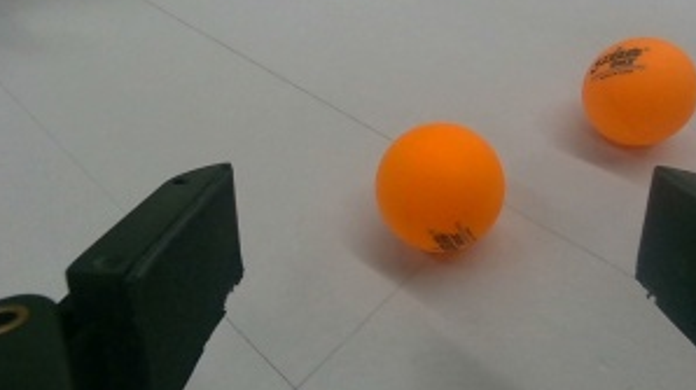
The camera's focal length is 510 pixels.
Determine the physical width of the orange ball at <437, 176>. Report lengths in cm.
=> 3.8 cm
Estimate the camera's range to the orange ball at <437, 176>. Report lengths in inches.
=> 5.7 in
